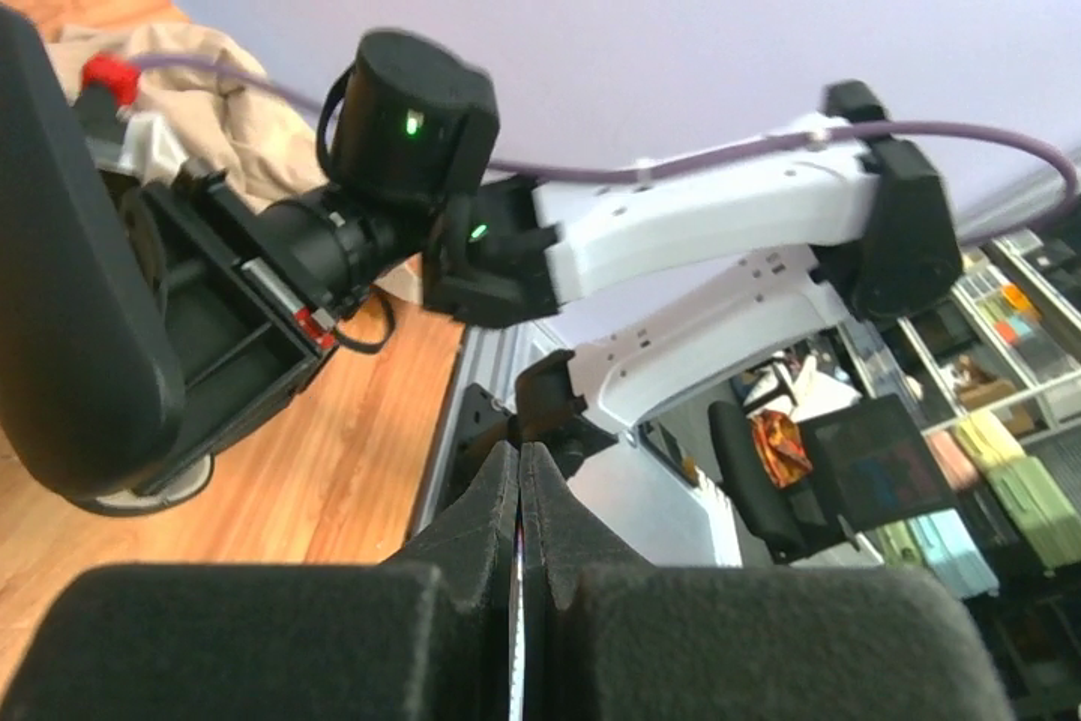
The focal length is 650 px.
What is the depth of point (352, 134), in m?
0.296
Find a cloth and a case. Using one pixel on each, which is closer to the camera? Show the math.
Cloth: at (236, 126), depth ≈ 48.8 cm
Case: at (1036, 503), depth ≈ 317.0 cm
Depths: 48.8 < 317.0
Answer: cloth
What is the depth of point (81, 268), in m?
0.173
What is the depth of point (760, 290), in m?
0.425
